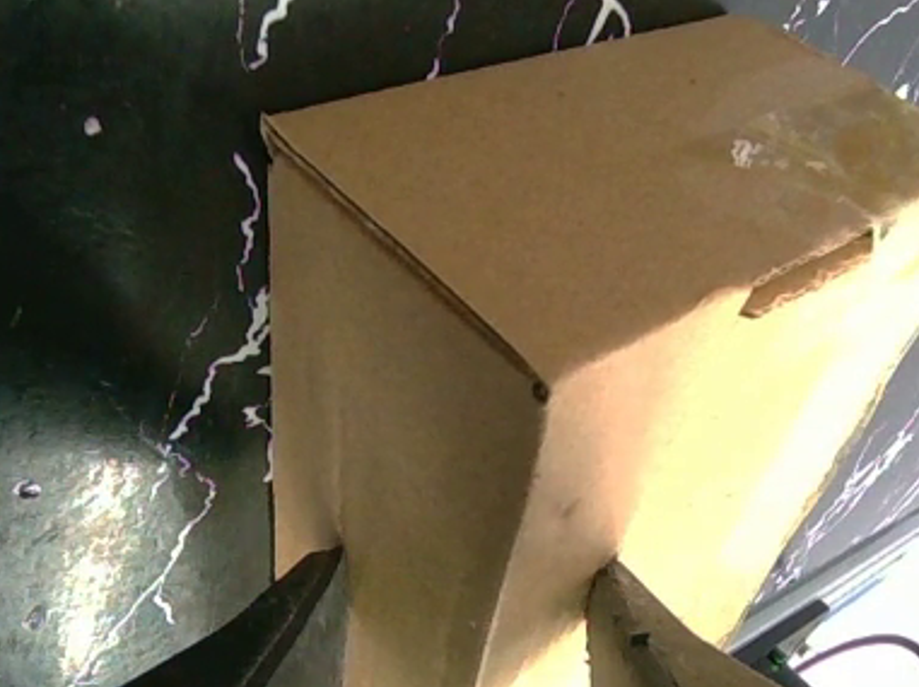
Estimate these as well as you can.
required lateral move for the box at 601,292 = right
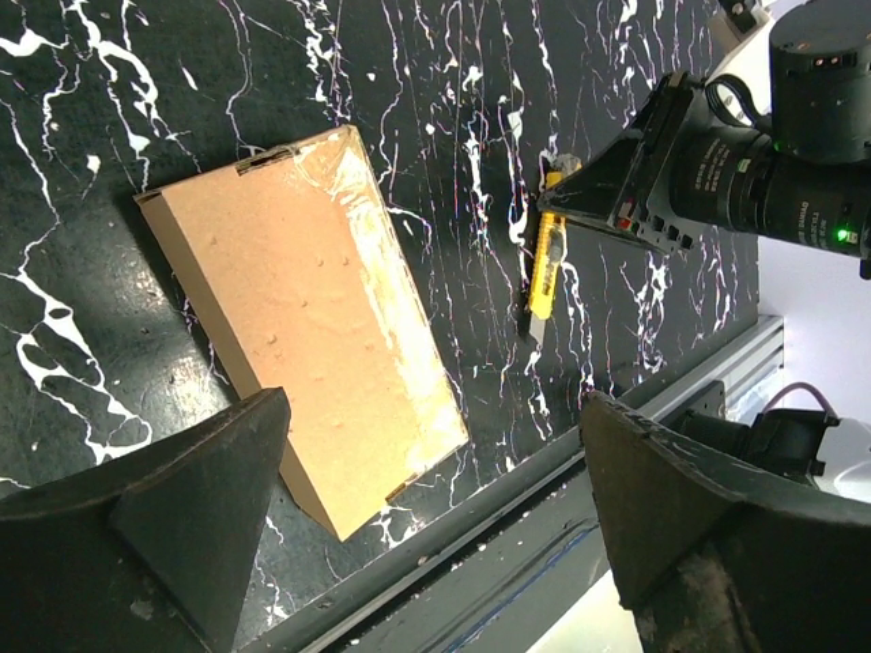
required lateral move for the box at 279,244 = left
